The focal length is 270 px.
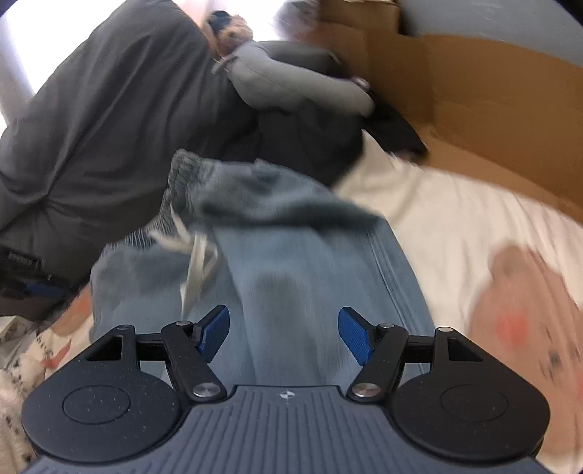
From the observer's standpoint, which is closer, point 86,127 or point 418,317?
point 418,317

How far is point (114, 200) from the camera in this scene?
41.5 cm

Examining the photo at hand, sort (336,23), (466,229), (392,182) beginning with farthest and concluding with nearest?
(336,23), (392,182), (466,229)

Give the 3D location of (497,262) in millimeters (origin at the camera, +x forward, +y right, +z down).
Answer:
(228, 224, 14)

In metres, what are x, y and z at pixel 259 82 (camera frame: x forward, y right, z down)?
(0.382, -0.048, -0.269)

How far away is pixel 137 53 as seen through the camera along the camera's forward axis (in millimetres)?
348

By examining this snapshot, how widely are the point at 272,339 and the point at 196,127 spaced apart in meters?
0.415

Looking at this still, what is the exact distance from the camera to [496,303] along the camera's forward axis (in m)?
0.201

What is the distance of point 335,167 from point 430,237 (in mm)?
156

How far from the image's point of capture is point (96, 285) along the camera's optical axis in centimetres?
28.9

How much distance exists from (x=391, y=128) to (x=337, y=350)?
0.408 metres

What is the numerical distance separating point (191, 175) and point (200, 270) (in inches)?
4.73

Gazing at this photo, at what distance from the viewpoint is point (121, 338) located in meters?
0.073

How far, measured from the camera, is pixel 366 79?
499 millimetres

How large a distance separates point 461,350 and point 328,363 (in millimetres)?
131

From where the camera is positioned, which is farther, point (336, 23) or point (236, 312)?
point (336, 23)

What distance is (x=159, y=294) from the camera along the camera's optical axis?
30.3 cm

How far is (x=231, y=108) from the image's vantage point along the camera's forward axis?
0.439m

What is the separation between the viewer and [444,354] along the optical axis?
0.067 meters

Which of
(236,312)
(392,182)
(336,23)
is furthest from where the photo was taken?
(336,23)

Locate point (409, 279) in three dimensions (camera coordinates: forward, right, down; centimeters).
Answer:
(24.6, 11.8, 3.0)

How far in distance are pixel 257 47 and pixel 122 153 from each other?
32.1 centimetres

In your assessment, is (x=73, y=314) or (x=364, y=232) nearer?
(x=364, y=232)
